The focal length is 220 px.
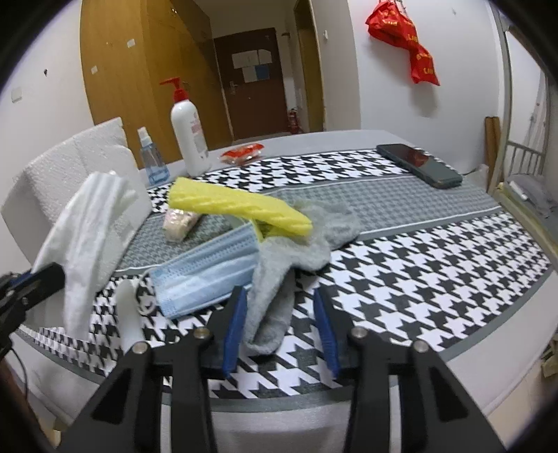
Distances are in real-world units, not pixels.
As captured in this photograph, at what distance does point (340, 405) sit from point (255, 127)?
3994mm

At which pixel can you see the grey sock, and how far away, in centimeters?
(276, 289), 11.1 centimeters

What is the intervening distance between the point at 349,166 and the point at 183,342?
319mm

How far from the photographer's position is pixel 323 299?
0.343ft

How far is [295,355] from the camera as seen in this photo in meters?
0.116

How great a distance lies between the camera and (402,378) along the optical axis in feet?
0.198

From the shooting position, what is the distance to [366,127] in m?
1.148

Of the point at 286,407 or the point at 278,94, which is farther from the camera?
the point at 278,94

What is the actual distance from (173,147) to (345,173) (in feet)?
4.768

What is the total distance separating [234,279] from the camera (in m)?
0.149

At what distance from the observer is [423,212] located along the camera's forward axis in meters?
0.202

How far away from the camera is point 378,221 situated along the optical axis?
0.201 meters

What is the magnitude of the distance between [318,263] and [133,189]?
26.9 centimetres

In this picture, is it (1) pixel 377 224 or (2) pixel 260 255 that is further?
(1) pixel 377 224

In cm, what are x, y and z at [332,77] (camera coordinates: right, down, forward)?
(42.6, -127.6, 131.9)

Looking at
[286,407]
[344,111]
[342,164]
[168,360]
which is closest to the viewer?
[168,360]

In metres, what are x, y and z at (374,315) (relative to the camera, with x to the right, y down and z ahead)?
(0.064, 0.053, 0.127)

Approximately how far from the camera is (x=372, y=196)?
238mm
